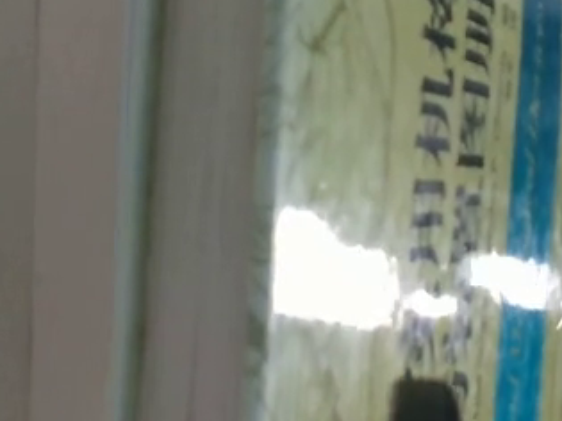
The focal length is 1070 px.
The distance from the camera to point <166, 300> is 160 mm.
Point <47, 9> has a depth from the camera of 253 mm.
The camera sees point <343, 254> at a depth of 166 mm.
Measured from the camera, point <231, 20> is 150 mm away.
The 3D distance between point <231, 20> and point <166, 300> comes to 42 mm.
The z-distance from the camera to point <555, 236> is 288 mm.
In this image, the depth of point <493, 334> is roughly 243 mm.
The distance between the lens and point <195, 348> is 157 mm.
